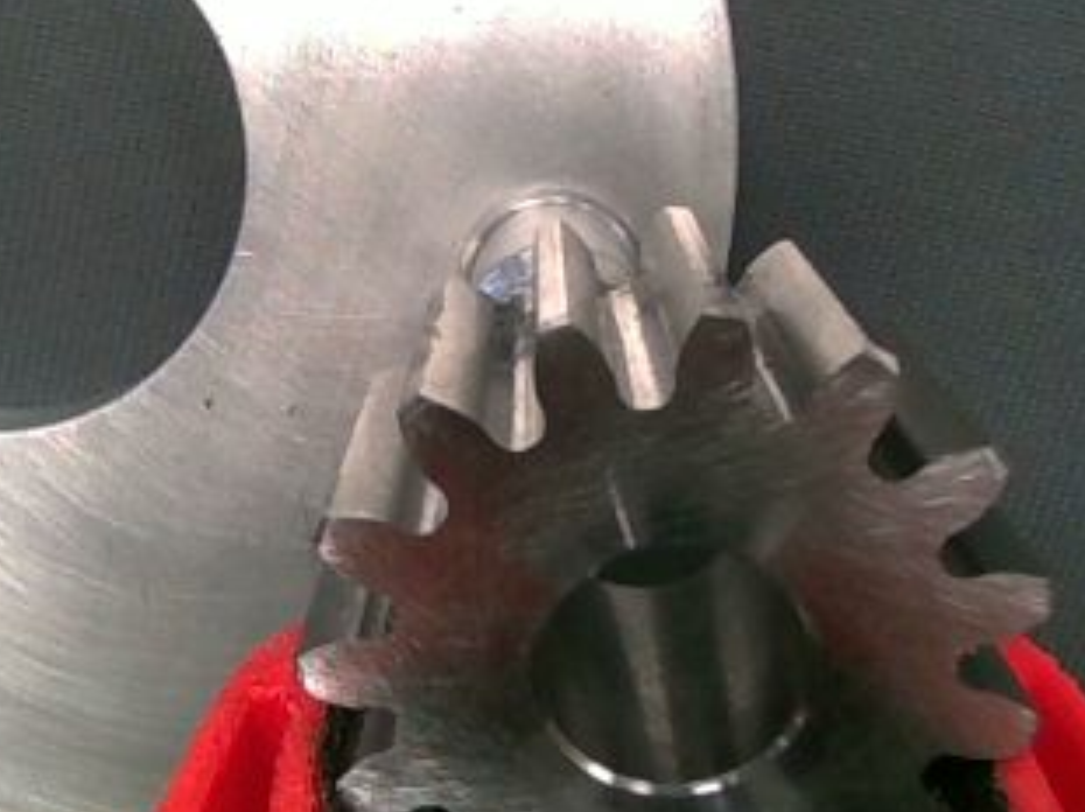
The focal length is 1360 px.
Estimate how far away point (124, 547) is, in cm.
12.9
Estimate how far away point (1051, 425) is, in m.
0.132
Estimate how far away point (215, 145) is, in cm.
12.6
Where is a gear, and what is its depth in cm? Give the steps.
Position in the image: (663, 663)
Opposite edges: (446, 811), (895, 384)
Size in pixels = sqrt((895 - 446)^2 + (811 - 384)^2) = 620 px
True size: about 3.4 cm
Distance = focal length * true size / size in pixels = 1360 * 3.4 / 620 = 7.5 cm
